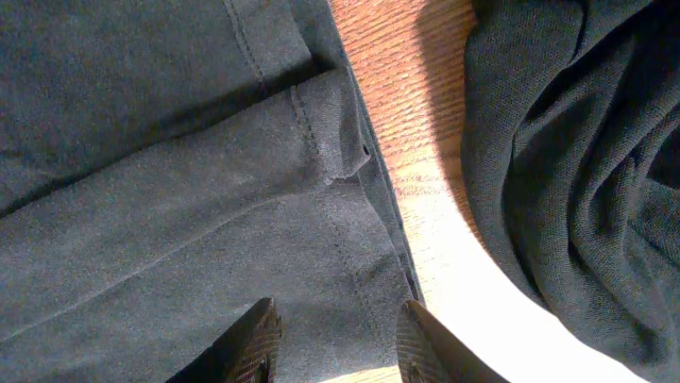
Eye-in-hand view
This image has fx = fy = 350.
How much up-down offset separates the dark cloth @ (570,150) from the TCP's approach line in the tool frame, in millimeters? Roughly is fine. up 32 mm
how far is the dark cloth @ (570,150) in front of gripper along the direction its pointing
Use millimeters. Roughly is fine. approximately 50 mm
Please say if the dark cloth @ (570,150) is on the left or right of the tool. right
